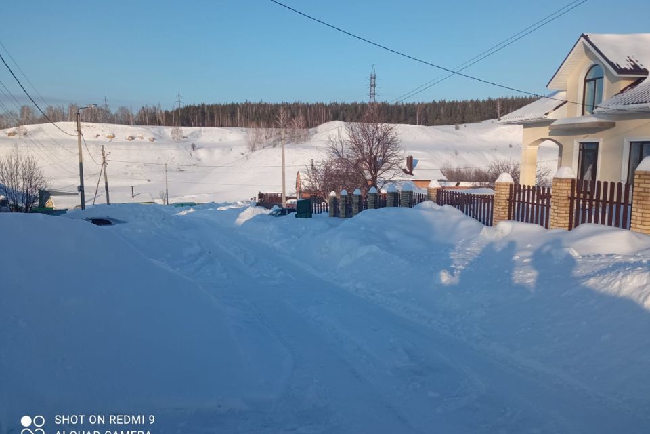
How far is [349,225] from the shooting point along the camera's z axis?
14.3 metres

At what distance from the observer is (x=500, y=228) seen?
10.4 metres

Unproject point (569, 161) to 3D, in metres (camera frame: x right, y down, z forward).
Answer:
(9.45, -2.16, 16.80)

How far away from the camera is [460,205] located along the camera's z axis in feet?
47.7

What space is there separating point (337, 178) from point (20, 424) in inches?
1065

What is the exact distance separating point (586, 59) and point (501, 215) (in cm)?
832

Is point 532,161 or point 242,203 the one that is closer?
point 532,161

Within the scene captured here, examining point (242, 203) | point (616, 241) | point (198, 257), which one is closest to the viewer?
point (616, 241)

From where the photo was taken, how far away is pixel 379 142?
2808 centimetres

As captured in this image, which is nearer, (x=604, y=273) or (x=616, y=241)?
(x=604, y=273)

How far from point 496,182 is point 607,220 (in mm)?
3176

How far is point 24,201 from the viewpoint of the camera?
2198cm

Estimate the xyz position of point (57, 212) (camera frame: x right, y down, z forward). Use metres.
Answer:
(-18.46, -0.30, 30.08)

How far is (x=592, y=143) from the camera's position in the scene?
622 inches

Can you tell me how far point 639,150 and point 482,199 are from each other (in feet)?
18.0

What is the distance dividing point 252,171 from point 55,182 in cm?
2965

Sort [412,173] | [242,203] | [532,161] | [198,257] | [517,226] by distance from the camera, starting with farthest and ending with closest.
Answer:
[412,173] > [242,203] > [532,161] > [198,257] > [517,226]

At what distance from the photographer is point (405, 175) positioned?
166ft

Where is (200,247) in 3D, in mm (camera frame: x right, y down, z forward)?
(-4449, 1103, 15586)

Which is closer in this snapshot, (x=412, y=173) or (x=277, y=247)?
(x=277, y=247)

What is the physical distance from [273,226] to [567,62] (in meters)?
13.3

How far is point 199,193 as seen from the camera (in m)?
59.0

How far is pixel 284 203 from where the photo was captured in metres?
31.2
